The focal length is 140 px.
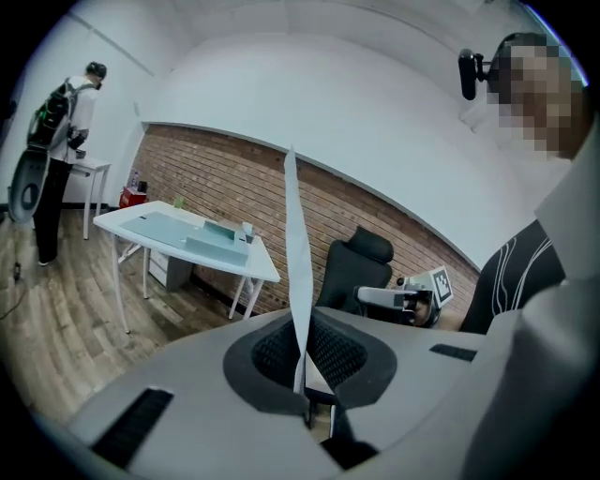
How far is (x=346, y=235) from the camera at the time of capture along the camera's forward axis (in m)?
1.02

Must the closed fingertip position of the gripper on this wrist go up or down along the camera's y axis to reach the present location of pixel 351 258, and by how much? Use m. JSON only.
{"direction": "down", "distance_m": 0.068}

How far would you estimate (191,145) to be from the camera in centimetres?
102.6

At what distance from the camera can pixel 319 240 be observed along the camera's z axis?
1039mm

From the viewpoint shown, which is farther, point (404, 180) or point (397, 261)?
point (397, 261)

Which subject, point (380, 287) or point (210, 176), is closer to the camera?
point (380, 287)

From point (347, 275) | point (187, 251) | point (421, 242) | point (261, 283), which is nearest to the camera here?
point (187, 251)

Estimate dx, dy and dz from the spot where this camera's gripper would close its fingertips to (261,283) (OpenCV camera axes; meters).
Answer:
(-0.205, 0.170, 0.559)

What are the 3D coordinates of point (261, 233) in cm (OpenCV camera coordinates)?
(-30.7, -3.5, 106.7)

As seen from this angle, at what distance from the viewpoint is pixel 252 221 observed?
3.487 feet

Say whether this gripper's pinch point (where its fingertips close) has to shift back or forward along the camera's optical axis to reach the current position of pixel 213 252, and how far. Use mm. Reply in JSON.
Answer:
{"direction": "forward", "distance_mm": 354}

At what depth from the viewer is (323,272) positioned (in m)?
1.06

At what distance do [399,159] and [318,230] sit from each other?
78.8cm

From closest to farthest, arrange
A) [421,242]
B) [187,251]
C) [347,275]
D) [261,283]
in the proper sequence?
[187,251] → [261,283] → [347,275] → [421,242]

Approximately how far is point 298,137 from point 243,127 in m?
0.44

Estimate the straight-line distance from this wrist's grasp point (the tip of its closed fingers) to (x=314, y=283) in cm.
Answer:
101.6

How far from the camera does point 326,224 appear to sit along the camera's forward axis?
1.02m

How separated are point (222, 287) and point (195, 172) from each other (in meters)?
1.09

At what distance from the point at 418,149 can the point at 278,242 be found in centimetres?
129.3

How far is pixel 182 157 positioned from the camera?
1.04m

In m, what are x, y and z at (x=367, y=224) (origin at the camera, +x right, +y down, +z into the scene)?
(0.494, -0.105, 1.001)

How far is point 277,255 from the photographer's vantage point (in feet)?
3.52

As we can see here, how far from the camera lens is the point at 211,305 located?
1059mm

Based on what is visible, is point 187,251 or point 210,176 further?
point 210,176

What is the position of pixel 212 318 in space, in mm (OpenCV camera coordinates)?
(-712, 643, 942)

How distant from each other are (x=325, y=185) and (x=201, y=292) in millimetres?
1438

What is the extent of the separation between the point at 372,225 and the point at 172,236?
3.882 ft
